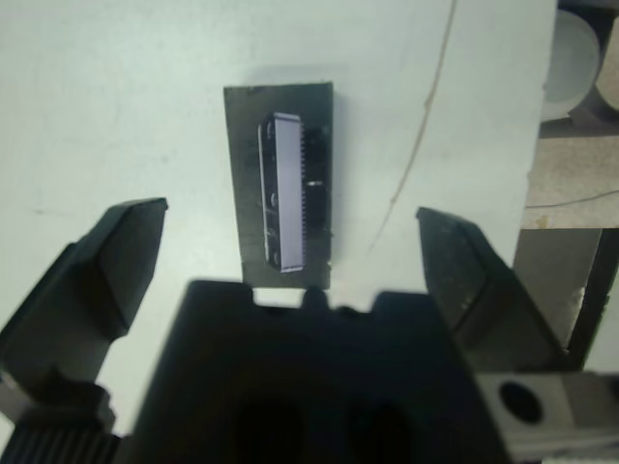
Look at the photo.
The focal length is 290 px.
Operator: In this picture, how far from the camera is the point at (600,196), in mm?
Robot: 711 millimetres
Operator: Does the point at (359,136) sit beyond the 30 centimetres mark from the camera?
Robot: no
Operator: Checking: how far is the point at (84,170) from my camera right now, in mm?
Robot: 187 millimetres
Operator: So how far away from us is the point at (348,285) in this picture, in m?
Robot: 0.198 metres
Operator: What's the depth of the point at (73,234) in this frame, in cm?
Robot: 20.5 centimetres
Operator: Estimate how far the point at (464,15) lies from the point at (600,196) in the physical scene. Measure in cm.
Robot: 90.9 centimetres
